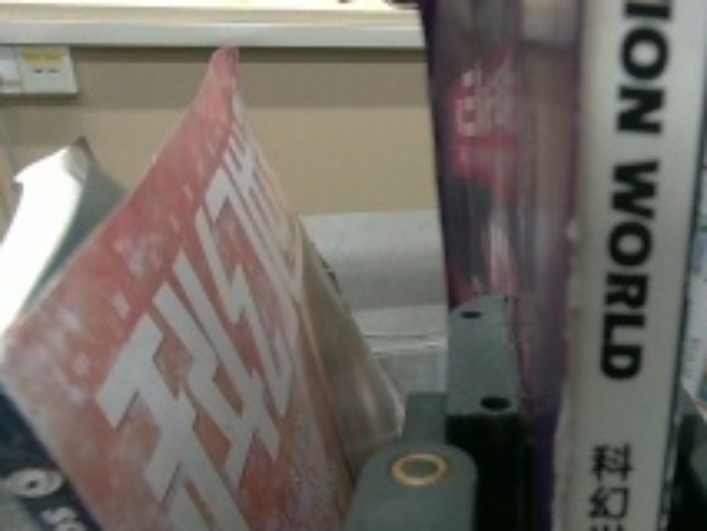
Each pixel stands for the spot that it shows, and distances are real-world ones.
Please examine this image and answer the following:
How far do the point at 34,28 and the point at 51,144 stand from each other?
0.203 metres

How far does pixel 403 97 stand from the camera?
4.769 ft

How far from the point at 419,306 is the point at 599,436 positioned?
1815 millimetres

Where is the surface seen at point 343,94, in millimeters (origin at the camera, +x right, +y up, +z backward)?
(-12, 330, -1435)

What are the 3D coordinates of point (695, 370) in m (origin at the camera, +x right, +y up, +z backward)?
(0.116, -0.035, -0.228)

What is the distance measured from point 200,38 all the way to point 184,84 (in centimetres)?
9.2

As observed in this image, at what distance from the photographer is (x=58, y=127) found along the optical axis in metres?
1.403

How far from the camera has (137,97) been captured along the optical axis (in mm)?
1394

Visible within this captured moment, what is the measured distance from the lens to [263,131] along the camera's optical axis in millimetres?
1451

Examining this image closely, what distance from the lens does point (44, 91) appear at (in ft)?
4.486

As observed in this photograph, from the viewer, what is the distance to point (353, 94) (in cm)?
143.8

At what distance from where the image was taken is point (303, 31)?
135.6 cm

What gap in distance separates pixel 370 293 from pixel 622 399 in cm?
187.1

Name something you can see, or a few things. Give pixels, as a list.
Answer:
- red-covered magazine (177, 353)

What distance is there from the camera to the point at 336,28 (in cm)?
135.8
